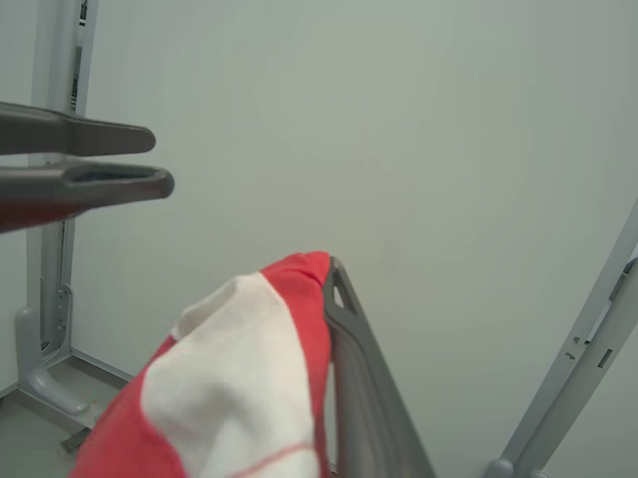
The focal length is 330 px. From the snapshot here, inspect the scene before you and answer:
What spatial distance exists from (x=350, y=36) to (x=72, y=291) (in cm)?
78.6

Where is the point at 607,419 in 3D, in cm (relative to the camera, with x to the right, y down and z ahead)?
(49.3, 30.9, 54.7)

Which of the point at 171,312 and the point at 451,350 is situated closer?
the point at 451,350

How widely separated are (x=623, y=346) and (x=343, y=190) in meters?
0.522

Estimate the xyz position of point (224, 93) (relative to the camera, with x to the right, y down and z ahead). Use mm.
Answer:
(-164, -252, 554)

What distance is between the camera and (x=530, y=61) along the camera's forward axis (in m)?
0.459

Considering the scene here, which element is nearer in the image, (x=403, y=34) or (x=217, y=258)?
(x=403, y=34)

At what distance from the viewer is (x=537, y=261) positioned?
526 millimetres

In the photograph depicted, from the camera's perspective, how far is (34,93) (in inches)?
19.55

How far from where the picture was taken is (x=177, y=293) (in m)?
0.666

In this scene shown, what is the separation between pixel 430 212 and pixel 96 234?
2.215 feet

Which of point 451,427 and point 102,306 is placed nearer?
point 451,427

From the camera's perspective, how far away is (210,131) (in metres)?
0.577

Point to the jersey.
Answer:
(229,372)

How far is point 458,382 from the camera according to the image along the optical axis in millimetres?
586

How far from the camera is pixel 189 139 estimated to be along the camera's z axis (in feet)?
1.935

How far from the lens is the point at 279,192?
58.1 centimetres

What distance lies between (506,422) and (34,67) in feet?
3.271
